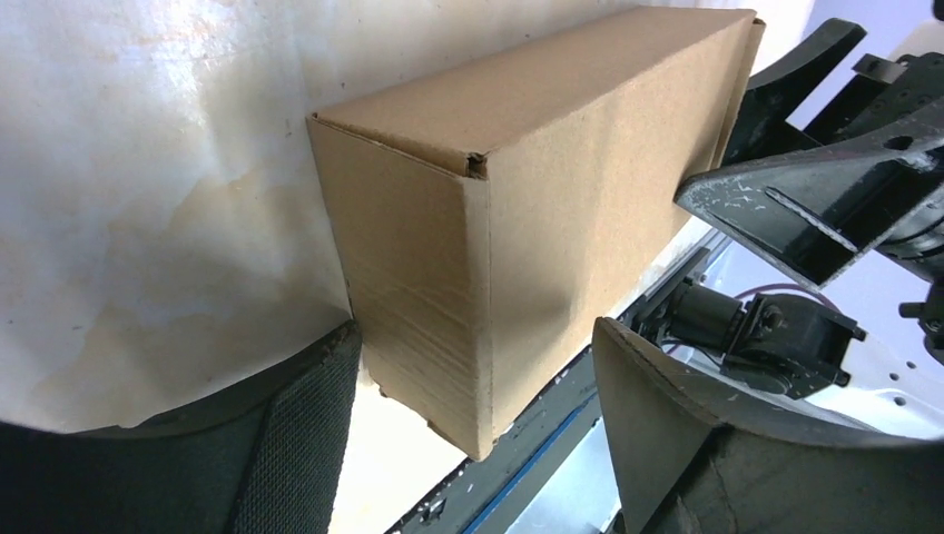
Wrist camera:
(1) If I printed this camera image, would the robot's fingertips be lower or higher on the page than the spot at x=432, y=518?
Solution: Higher
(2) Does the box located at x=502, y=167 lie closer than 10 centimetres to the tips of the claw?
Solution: Yes
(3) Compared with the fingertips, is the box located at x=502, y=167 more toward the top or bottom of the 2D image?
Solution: Top
